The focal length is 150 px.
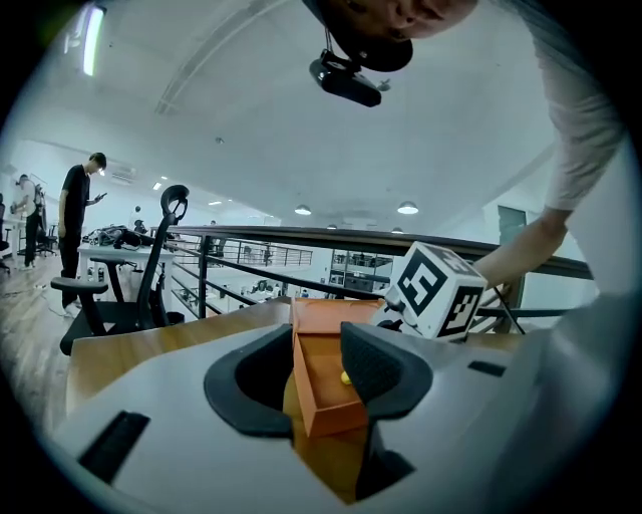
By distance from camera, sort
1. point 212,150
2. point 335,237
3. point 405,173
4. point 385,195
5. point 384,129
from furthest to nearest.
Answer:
point 385,195 > point 405,173 > point 212,150 > point 384,129 > point 335,237

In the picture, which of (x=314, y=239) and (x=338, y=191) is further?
(x=338, y=191)

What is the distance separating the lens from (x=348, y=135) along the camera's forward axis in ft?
8.19

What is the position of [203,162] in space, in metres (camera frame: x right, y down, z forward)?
(-2.701, -2.124, 2.631)

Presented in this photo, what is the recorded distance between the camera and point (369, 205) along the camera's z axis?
5537mm

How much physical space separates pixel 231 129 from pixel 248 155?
3.113 ft

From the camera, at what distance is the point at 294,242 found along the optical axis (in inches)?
24.62

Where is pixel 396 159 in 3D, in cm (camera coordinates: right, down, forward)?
(174.3, -216.0, 287.5)

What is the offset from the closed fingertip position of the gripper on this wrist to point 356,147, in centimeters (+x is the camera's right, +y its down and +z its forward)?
(77.7, -235.5, 268.3)

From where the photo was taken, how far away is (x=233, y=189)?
369.2 centimetres

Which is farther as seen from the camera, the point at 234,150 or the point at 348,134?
the point at 234,150

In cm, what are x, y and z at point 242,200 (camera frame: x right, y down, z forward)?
(-238.7, -164.8, 417.4)

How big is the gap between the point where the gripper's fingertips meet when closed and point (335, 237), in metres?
0.42

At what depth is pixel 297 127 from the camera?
2.44 m

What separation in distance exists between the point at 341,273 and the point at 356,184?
4.60 meters

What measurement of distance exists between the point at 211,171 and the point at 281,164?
183.2 cm

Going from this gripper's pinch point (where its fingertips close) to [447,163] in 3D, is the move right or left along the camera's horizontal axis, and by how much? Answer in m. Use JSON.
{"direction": "right", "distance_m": 2.822}

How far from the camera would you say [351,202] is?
219.00 inches

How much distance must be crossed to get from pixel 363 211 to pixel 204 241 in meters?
6.16

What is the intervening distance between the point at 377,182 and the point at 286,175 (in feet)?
9.04

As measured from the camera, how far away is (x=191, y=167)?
98.25 inches

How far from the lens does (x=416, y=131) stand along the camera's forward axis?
1.98m

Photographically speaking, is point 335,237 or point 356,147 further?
point 356,147

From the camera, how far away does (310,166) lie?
3720 mm

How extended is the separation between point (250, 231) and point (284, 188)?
195.57 inches

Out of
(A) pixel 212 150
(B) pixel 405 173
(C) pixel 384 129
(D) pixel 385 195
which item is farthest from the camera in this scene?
(D) pixel 385 195
